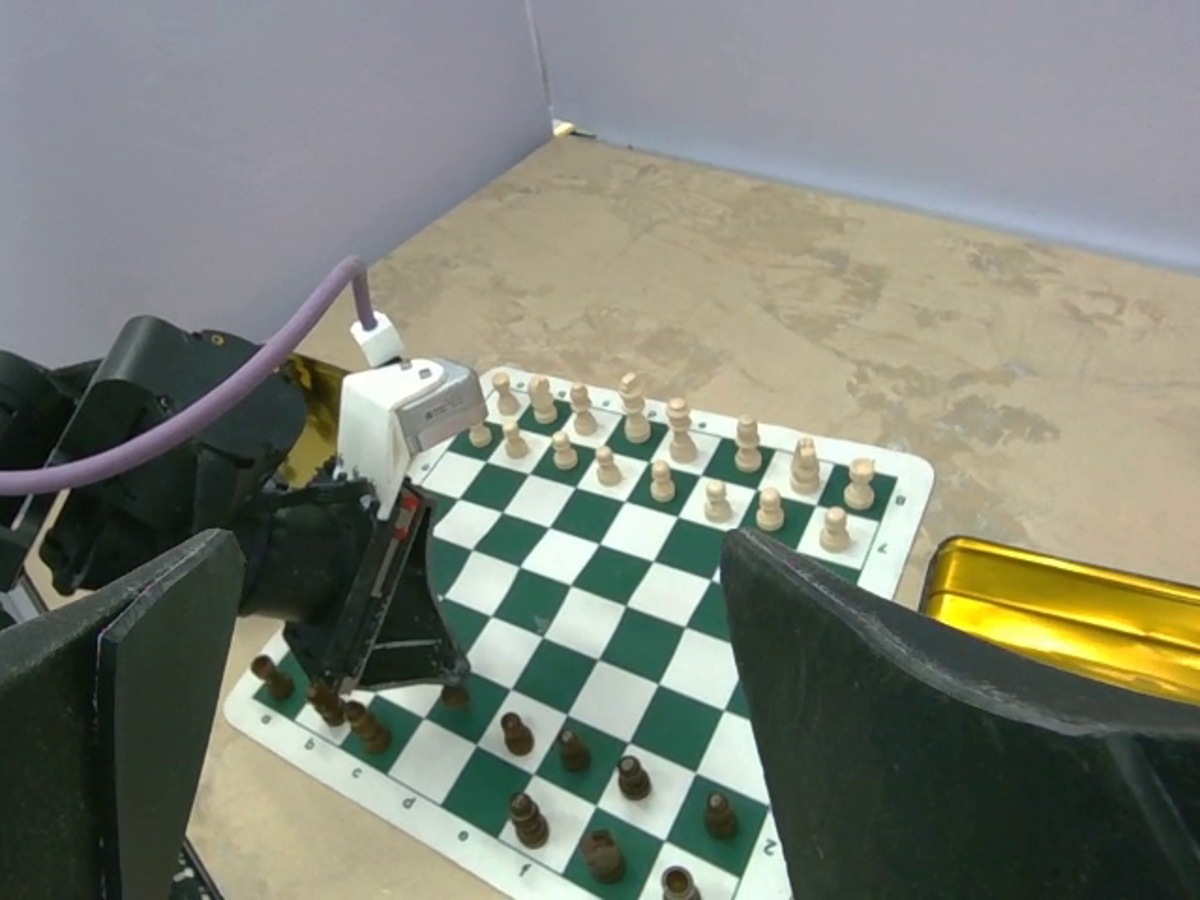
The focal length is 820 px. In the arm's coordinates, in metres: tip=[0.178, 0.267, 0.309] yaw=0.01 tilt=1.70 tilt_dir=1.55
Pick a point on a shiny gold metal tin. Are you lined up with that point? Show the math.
Shiny gold metal tin: at (1165, 638)
Where the gripper would land if lowered straight down: below the picture
Gap right in the picture: about 0.255 m
Gap up in the picture: about 0.121 m
Picture right, in the arm's axes = (cos(yaw), sin(yaw)) = (cos(0.01), sin(0.01)) = (1.000, 0.010)
Picture up, in the arm's axes = (-sin(yaw), cos(yaw)) = (-0.010, 1.000)
Move = gap right * picture right + gap up * picture up = 0.255 * (1.000, 0.010) + 0.121 * (-0.010, 1.000) = (0.254, 0.124) m
Goal = tip + move = (0.178, 0.267) + (0.254, 0.124) = (0.432, 0.391) m
Distance to move = sqrt(0.254^2 + 0.124^2) = 0.283 m
Lined up (within 0.02 m)? 0.283 >= 0.02, so no
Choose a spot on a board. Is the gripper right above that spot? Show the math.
Board: at (574, 563)
Where the gripper would land if lowered straight down: below the picture
Gap right in the picture: about -0.021 m
Gap up in the picture: about 0.230 m
Picture right, in the arm's axes = (cos(yaw), sin(yaw)) = (cos(0.01), sin(0.01)) = (1.000, 0.010)
Picture up, in the arm's axes = (-sin(yaw), cos(yaw)) = (-0.010, 1.000)
Move = gap right * picture right + gap up * picture up = -0.021 * (1.000, 0.010) + 0.230 * (-0.010, 1.000) = (-0.023, 0.230) m
Goal = tip + move = (0.178, 0.267) + (-0.023, 0.230) = (0.155, 0.497) m
Distance to move = sqrt((-0.023)^2 + 0.230^2) = 0.231 m
Lined up (within 0.02 m)? 0.231 >= 0.02, so no
